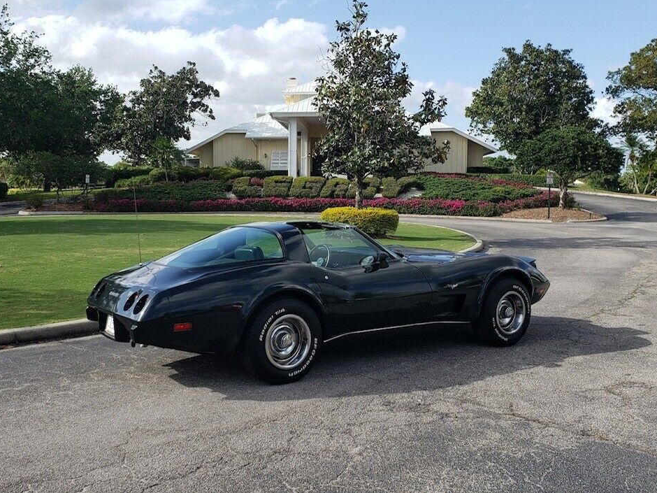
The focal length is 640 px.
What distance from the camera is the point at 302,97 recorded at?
168ft

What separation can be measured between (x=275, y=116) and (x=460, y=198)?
12.4 m

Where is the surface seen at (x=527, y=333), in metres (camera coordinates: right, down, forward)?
(2.19, 0.95, 7.31)

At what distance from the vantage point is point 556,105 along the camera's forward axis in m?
49.4

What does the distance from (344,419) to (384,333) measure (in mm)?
1503

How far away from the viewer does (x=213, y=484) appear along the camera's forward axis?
356 centimetres

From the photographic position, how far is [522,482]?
3.69m

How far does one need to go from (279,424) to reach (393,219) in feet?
48.9

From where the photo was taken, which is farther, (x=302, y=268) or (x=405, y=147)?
(x=405, y=147)

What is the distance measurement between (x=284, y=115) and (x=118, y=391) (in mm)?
35210

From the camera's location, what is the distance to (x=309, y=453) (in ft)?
13.1

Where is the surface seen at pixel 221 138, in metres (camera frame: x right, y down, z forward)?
(-8.85, -9.00, 52.31)

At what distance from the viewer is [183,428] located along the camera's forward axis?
4376 mm

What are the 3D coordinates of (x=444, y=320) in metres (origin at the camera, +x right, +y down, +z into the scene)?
(1.11, 0.71, 6.34)

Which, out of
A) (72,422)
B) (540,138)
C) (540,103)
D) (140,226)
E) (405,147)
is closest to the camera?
(72,422)

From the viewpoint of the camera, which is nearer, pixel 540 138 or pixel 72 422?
pixel 72 422

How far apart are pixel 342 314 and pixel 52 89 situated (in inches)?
1862

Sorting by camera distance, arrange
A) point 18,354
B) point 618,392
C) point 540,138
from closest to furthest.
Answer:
point 618,392
point 18,354
point 540,138

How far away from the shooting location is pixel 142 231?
2013 centimetres

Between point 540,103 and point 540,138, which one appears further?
point 540,103

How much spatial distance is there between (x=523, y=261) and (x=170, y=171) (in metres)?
40.1

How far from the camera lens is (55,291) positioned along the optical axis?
9263mm

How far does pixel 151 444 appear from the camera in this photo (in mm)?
4090
